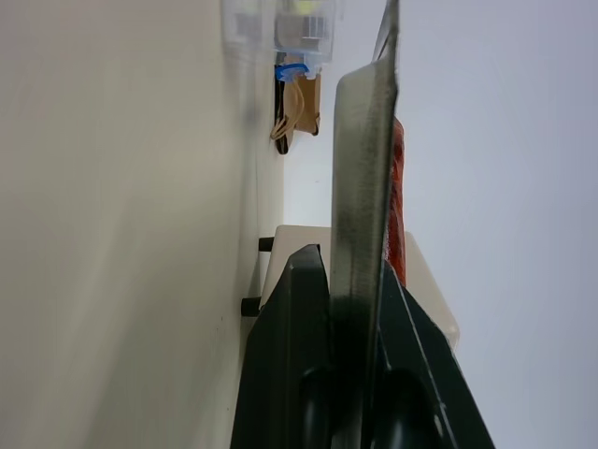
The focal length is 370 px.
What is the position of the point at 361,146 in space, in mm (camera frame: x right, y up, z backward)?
(10, 13, -59)

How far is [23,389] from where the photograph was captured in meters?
0.065

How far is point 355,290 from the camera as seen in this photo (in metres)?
0.061

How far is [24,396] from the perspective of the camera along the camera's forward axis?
6.5cm

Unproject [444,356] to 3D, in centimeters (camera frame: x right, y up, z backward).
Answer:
(2.5, -2.3, -6.3)

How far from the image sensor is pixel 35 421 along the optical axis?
2.68 inches

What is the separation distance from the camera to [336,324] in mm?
64

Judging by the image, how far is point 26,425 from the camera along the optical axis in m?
0.066

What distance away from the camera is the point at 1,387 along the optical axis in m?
0.060

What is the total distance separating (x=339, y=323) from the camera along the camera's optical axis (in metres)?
0.064

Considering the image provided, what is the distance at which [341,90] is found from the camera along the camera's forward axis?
65mm
